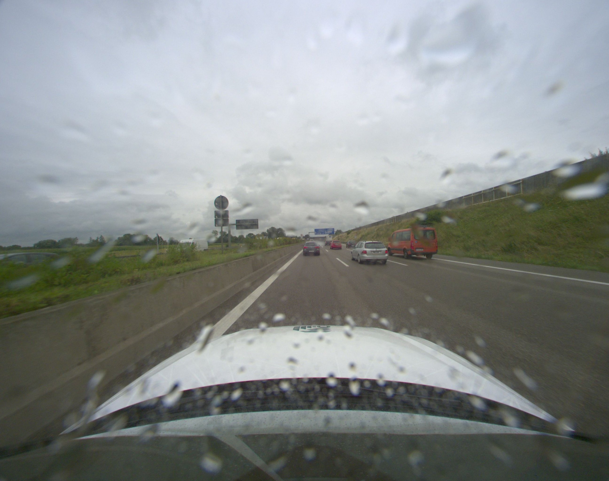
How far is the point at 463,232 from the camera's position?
28.1m

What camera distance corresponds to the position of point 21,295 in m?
2.94

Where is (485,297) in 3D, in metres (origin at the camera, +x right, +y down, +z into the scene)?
(4.46, 1.46, 5.76)

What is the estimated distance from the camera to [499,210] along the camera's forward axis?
27176 millimetres

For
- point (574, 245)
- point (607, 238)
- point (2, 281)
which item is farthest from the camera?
point (574, 245)

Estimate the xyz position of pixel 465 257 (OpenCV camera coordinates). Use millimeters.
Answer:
(12294, 1413, 17842)

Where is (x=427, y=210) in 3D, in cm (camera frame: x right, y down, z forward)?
(2626, -634, 5055)

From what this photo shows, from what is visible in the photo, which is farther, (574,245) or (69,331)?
(574,245)

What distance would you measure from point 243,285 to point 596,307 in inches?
341

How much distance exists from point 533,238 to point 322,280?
65.2ft

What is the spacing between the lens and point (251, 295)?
641 cm

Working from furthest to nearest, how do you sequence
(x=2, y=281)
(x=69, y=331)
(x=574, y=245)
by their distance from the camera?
1. (x=574, y=245)
2. (x=2, y=281)
3. (x=69, y=331)

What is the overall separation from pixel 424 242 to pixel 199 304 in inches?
585

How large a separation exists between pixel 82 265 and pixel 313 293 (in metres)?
5.09

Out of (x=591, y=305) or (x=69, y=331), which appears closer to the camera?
(x=69, y=331)

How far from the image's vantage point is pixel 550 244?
54.7 ft

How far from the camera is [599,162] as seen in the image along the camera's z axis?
786 inches

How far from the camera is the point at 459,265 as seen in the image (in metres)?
12.7

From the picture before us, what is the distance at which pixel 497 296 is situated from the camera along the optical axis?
19.4 feet

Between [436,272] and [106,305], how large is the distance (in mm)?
11376

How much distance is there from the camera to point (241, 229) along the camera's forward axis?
68.0 m

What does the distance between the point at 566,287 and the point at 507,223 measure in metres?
20.8

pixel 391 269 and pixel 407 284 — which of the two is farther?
pixel 391 269
